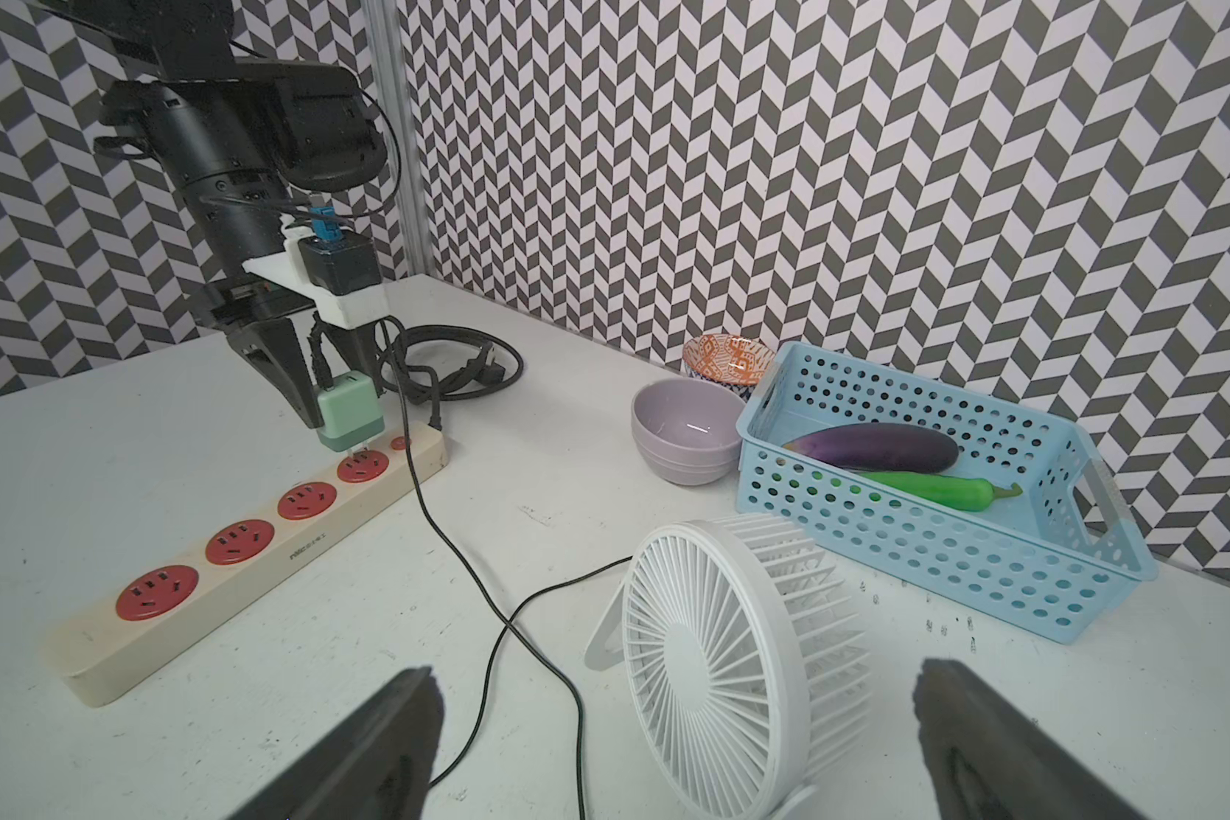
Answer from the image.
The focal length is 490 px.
Grasp planning: width of the cream power strip @ x=310, y=549? Round it.
5 cm
How far is the cream power strip @ x=310, y=549 from where the picture was taken? Round it.
36 cm
